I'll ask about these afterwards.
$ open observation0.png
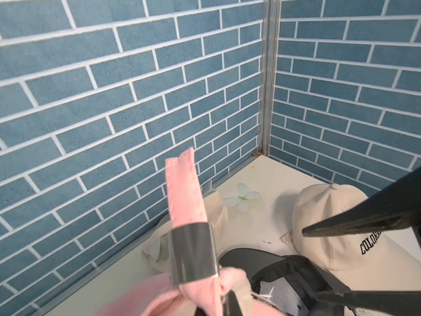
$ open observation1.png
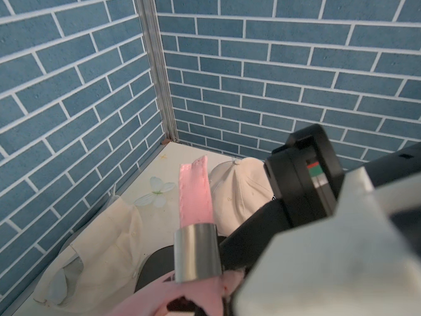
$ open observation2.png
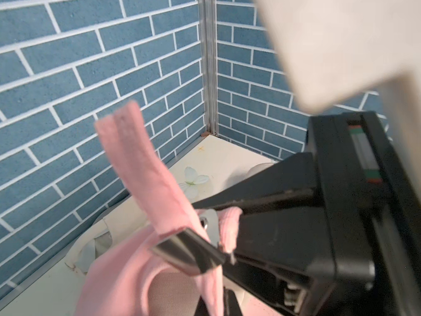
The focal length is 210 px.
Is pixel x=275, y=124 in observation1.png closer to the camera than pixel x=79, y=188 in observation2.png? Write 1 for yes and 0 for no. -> 0
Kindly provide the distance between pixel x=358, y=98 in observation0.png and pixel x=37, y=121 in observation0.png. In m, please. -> 0.671
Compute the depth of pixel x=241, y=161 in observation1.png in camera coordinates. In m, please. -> 0.469
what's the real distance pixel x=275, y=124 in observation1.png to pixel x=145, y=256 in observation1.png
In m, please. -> 0.470
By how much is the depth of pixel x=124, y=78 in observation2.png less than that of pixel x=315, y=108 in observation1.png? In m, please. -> 0.079
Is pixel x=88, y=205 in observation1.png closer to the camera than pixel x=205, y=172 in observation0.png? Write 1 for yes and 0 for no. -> 1
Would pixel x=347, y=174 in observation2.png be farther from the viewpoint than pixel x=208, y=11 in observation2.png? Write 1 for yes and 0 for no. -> 0
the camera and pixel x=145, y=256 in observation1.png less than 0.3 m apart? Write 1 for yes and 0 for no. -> 0
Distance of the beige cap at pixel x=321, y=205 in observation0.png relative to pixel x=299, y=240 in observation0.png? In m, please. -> 0.084
